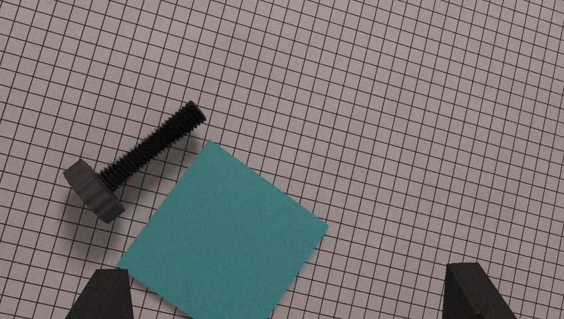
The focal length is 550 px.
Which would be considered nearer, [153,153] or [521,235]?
[153,153]

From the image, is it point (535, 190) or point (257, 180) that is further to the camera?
point (535, 190)

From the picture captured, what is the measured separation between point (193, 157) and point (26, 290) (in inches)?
4.85

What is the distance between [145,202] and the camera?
332mm

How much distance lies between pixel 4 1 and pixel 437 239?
310mm

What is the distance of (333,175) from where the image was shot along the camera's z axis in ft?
1.16

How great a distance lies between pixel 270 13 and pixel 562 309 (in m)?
0.28

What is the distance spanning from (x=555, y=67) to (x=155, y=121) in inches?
11.05

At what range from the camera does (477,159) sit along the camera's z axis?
0.37 metres

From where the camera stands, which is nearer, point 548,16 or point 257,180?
point 257,180

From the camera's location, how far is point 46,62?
0.33 metres

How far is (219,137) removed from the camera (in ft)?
1.13

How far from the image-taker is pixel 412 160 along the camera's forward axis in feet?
1.20

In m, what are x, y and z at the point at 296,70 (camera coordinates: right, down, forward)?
(0.009, -0.058, 0.356)

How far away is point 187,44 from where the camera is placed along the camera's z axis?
344mm

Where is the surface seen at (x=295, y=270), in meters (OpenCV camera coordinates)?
(0.008, 0.069, 0.340)

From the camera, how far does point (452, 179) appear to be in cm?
36.9

